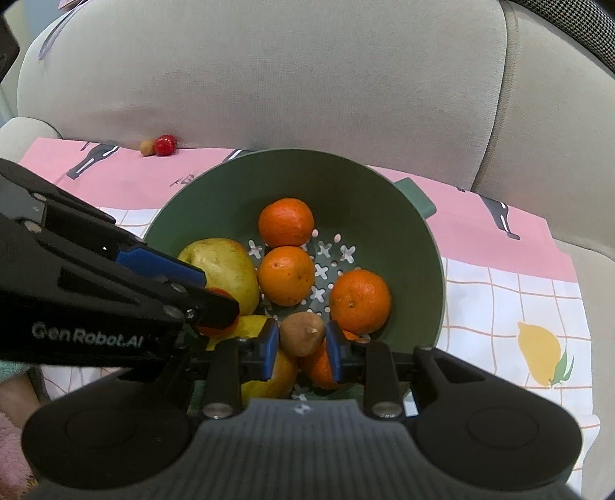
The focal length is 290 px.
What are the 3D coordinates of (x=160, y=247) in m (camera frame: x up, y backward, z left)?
(0.009, -0.179, 0.099)

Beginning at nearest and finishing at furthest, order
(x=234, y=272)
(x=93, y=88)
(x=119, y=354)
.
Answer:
(x=119, y=354) → (x=234, y=272) → (x=93, y=88)

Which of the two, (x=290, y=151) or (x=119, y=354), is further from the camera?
(x=290, y=151)

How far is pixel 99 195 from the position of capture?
28.2 centimetres

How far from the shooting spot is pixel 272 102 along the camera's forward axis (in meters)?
0.29

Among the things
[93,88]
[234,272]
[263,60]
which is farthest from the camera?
[93,88]

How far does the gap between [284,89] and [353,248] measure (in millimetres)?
195

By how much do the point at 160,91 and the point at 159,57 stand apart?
51mm

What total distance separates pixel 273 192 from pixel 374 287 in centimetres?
10.5

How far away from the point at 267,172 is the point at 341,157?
0.182 feet

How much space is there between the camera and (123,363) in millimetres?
65

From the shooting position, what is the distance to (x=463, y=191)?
293 mm

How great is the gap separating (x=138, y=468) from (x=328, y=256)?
8.56 inches

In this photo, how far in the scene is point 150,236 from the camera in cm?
16.9

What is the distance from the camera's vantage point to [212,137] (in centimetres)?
33.0

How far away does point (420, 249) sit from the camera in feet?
0.56

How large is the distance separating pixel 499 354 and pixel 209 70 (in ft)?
1.35

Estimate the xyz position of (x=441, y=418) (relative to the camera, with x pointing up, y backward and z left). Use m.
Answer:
(-0.034, -0.051, -0.029)

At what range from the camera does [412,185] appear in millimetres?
179

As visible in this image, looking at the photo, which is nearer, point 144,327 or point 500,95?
point 144,327

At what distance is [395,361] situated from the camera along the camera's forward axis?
88mm

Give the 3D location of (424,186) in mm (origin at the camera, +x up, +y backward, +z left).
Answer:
(82, -294, -131)

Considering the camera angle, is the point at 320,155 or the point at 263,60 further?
the point at 263,60
